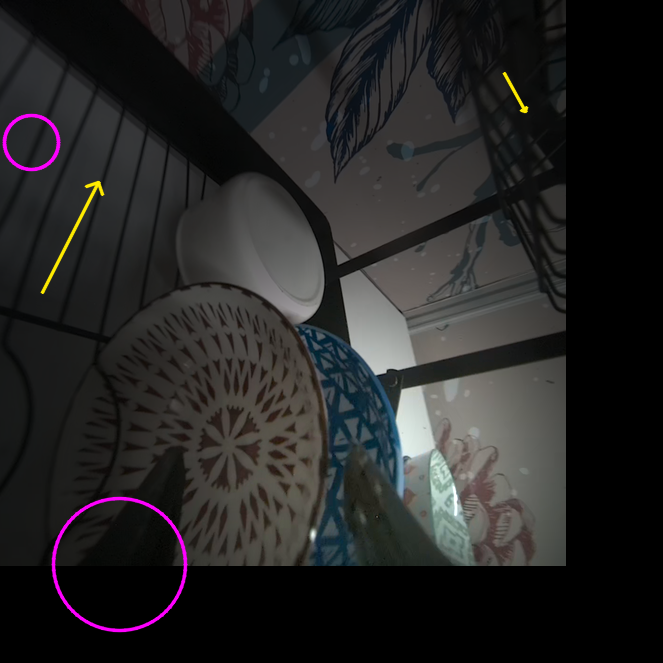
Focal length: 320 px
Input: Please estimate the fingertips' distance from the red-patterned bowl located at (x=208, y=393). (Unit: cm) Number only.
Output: 6.2
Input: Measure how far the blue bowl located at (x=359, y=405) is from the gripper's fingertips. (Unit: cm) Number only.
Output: 6.6
